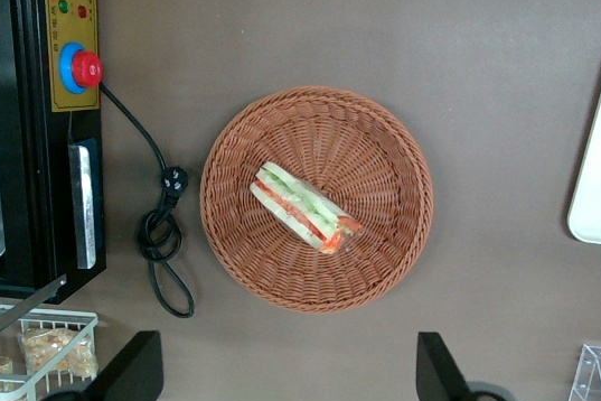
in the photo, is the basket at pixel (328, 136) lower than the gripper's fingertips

No

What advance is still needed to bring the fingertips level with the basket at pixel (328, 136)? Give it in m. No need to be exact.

0.42 m

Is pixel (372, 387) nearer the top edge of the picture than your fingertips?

No

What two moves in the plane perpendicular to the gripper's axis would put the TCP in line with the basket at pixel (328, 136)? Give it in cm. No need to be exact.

Right: 2 cm, up: 7 cm

